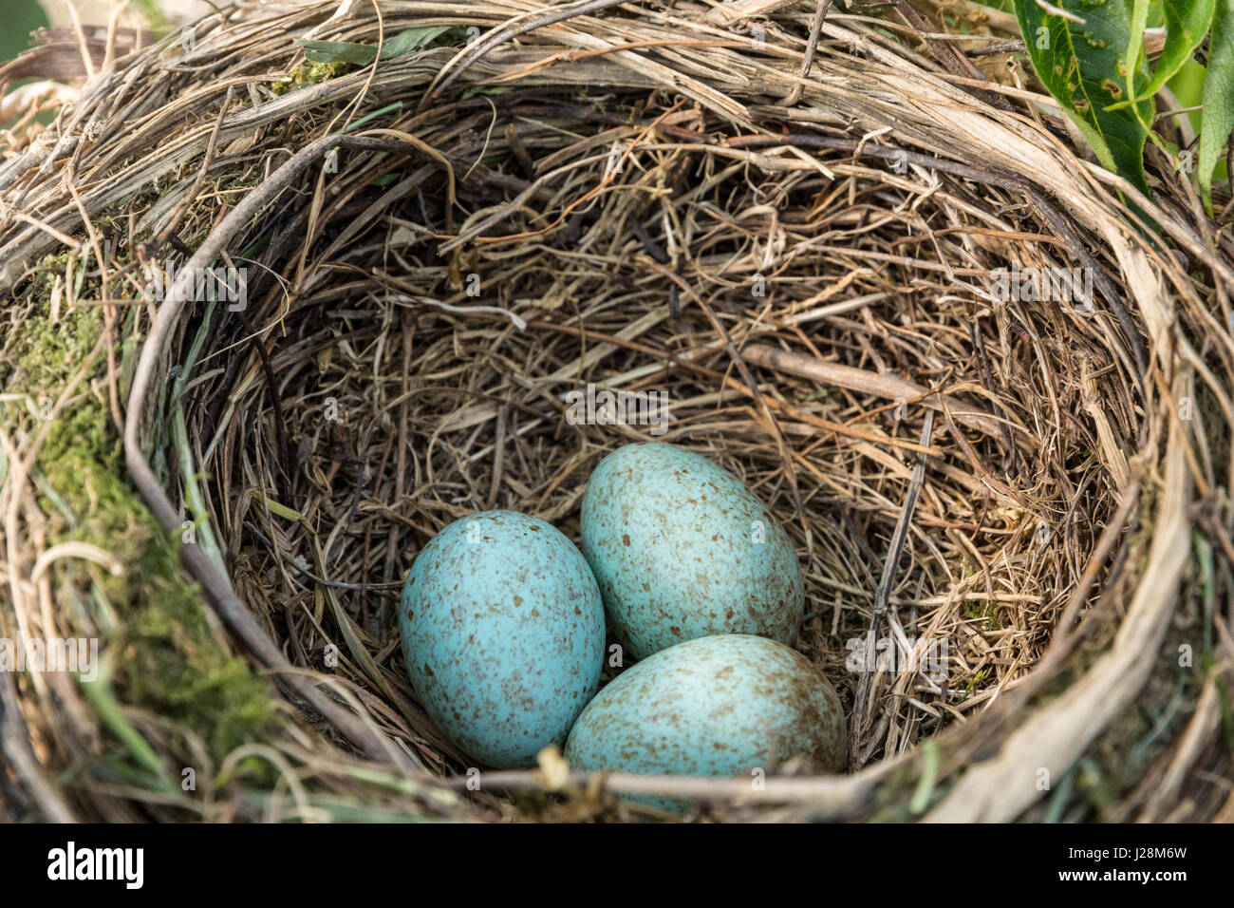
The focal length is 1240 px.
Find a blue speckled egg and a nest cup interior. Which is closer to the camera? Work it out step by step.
Blue speckled egg: pixel (711, 713), depth ~ 11.6 cm
Nest cup interior: pixel (678, 327), depth ~ 15.7 cm
Depths: 11.6 < 15.7
Closer to the camera: blue speckled egg
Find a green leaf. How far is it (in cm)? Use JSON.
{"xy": [370, 49], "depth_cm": 13.4}
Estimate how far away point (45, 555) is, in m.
0.100
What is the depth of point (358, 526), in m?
0.144
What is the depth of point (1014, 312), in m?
0.135
